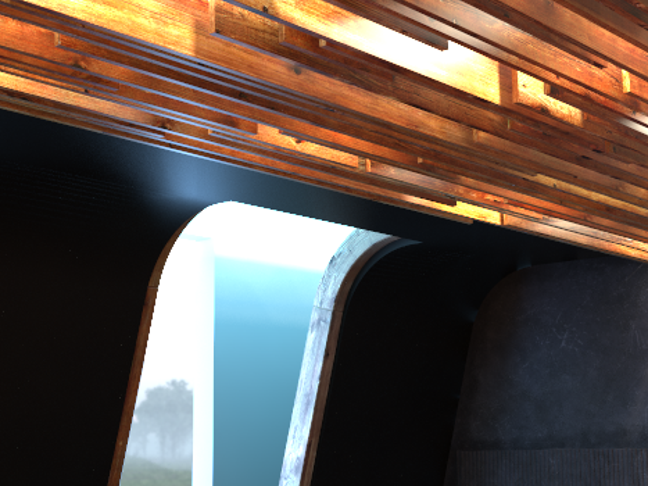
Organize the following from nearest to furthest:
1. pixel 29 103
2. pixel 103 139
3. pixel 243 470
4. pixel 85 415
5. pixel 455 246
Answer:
pixel 29 103 → pixel 103 139 → pixel 85 415 → pixel 455 246 → pixel 243 470

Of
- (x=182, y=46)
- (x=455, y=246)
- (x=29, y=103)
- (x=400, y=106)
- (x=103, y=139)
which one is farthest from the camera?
(x=455, y=246)

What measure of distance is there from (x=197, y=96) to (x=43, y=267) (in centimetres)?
234

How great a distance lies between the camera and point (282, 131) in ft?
15.3

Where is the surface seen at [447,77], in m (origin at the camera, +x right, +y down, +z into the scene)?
(0.41, -0.56, 4.06)

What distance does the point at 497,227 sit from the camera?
7.30 meters

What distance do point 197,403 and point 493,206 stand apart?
11.7 feet

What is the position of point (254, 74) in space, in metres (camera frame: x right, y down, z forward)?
(-0.23, -0.55, 3.94)

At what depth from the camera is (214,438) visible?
8.76m

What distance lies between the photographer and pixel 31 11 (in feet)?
11.0

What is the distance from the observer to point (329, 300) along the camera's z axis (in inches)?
319

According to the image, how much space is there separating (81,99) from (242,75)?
69cm

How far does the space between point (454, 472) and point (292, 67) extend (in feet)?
18.9

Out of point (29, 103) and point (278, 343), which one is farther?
point (278, 343)

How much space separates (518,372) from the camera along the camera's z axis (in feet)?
29.6

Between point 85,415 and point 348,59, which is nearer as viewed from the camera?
point 348,59

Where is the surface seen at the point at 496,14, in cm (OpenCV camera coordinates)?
(49, -65, 340)

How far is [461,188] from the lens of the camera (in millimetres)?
5855

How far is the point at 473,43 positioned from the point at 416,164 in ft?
5.11

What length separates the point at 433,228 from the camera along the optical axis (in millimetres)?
7322

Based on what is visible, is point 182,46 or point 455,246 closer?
point 182,46

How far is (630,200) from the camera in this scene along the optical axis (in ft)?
19.7

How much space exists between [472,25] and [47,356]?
3.58m
